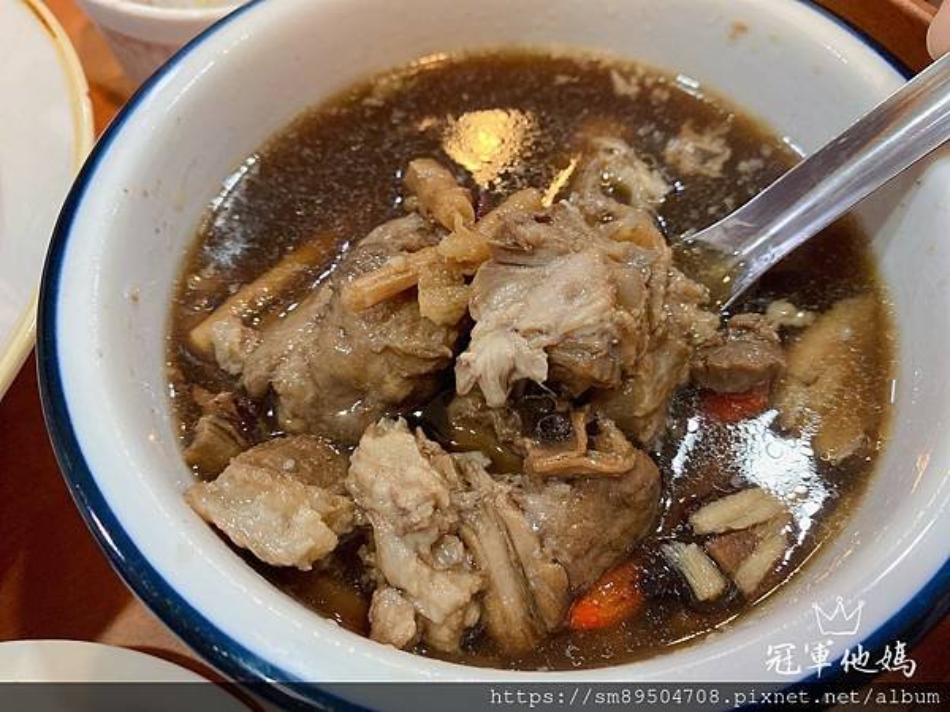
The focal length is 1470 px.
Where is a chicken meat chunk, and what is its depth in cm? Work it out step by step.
Location: (350, 347)
Endpoints: (281, 423), (436, 236)
Span in the image = sqrt((436 - 281)^2 + (423 - 236)^2) = 243 px
True span: about 4.3 cm
Distance = focal length * true span / span in the image = 1470 * 4.3 / 243 = 26.0 cm
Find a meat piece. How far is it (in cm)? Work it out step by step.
Location: (589, 298)
Endpoints: (577, 393), (611, 140)
Span in the image = sqrt((611 - 577)^2 + (393 - 140)^2) = 255 px
True span: about 4.3 cm
Distance = focal length * true span / span in the image = 1470 * 4.3 / 255 = 24.8 cm
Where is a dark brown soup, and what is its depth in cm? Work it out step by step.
Location: (681, 432)
Endpoints: (193, 249), (871, 470)
Span in the image = sqrt((871 - 193)^2 + (470 - 249)^2) = 713 px
True span: about 13.2 cm
Distance = focal length * true span / span in the image = 1470 * 13.2 / 713 = 27.2 cm
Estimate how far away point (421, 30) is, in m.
0.315
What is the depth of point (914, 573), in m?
0.222
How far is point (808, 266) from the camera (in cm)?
29.2
